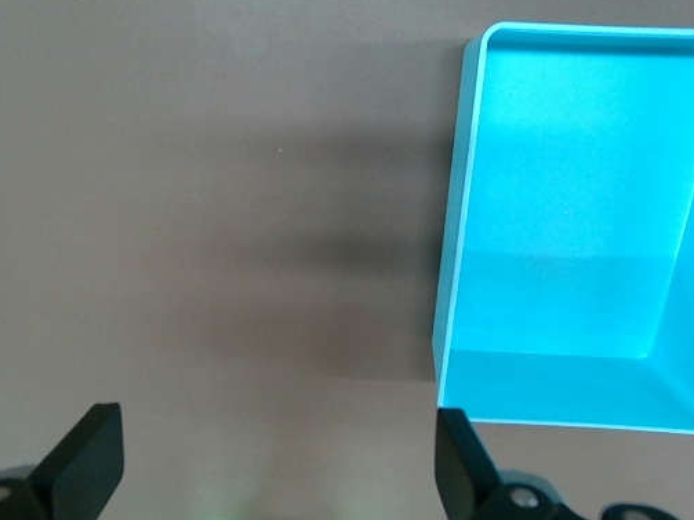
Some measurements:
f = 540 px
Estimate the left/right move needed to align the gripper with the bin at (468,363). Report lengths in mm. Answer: It's 159 mm to the right.
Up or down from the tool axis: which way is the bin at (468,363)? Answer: Move the gripper down.
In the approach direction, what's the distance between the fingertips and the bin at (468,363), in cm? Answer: 34.4 cm in the pointing direction.
